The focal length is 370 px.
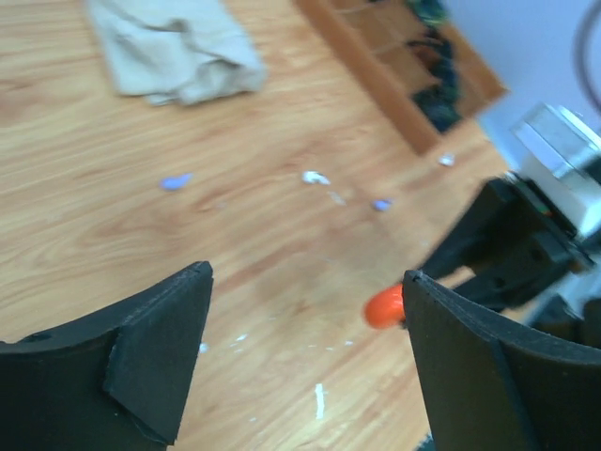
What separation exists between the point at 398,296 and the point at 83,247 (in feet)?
0.984

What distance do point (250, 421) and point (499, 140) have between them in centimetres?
71.8

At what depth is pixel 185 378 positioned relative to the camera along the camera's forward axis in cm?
12.4

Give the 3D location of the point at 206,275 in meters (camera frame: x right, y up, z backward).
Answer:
(-0.040, -0.019, -0.147)

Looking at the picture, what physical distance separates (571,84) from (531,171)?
544mm

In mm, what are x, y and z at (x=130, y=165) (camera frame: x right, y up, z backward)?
(-195, 70, -404)

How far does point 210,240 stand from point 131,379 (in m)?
0.328

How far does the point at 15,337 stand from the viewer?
30.9cm

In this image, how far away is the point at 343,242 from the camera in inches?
18.64

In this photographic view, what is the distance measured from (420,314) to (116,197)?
0.359 meters

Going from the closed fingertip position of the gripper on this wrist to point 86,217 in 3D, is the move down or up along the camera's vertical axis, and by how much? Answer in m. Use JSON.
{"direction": "up", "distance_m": 0.030}

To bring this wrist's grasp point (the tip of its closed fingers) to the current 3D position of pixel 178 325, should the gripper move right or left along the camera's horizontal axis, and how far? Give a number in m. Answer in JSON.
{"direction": "left", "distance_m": 0.040}

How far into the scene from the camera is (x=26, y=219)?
0.346 metres

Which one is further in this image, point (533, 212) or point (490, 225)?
point (490, 225)

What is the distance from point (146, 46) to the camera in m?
0.428

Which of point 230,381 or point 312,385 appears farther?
point 312,385

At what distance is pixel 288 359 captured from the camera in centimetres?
39.1

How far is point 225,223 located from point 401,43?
0.431 metres

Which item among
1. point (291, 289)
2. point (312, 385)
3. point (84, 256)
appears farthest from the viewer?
point (291, 289)

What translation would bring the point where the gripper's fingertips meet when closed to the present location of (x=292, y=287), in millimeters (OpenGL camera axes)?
(-15, -48, -274)

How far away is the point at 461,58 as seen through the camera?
70.2cm

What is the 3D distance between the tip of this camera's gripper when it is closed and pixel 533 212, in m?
0.170

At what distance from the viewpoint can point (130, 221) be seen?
0.382 metres

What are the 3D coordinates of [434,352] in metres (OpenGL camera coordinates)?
(0.039, -0.038, -0.111)

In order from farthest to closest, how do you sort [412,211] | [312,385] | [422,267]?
1. [412,211]
2. [312,385]
3. [422,267]

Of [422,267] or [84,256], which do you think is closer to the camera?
[422,267]

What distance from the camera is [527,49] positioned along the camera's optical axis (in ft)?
2.158
